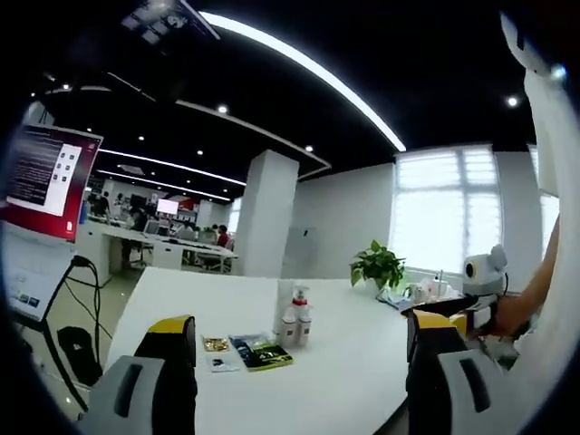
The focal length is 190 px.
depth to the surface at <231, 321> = 53 cm
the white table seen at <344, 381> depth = 31 cm
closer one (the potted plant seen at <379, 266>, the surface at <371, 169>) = the potted plant seen at <379, 266>
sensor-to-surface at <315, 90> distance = 196 cm
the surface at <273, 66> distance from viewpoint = 160 cm
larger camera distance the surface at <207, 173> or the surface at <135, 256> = the surface at <207, 173>
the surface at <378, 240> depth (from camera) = 269 cm
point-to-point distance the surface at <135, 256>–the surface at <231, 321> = 387 cm
